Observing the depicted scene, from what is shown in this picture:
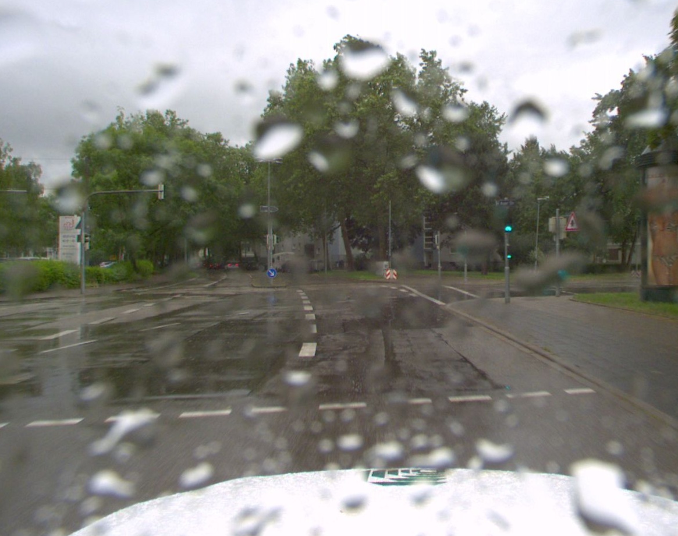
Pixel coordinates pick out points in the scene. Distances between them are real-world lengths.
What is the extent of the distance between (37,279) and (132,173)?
18.2m

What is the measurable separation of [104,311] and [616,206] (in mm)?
40620

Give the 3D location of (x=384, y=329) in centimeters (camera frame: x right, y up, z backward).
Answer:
(108, -133, -1238)

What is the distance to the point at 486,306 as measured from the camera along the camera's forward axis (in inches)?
656

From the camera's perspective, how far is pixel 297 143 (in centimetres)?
4717

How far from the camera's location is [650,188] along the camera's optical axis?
51.2 feet

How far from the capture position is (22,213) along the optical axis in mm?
63526

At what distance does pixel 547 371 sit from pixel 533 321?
17.4 ft

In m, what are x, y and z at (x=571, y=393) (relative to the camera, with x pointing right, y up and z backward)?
(2.64, -1.39, -6.15)

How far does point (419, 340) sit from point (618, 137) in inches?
1810

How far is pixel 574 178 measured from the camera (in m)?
50.6

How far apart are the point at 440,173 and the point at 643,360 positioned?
144 feet

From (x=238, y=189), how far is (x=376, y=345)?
73847 mm

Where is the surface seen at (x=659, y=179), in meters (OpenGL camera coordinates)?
(9.29, 2.51, -15.35)

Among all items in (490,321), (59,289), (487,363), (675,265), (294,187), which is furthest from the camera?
(294,187)

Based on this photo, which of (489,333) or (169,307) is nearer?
(489,333)

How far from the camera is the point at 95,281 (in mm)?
38183

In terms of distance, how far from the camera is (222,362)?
28.6 ft

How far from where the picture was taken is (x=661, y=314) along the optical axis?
41.4 ft

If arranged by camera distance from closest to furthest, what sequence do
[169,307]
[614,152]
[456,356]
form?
1. [456,356]
2. [169,307]
3. [614,152]

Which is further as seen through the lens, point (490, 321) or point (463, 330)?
point (490, 321)

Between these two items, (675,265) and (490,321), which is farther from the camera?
(675,265)

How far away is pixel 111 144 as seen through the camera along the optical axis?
46196 mm
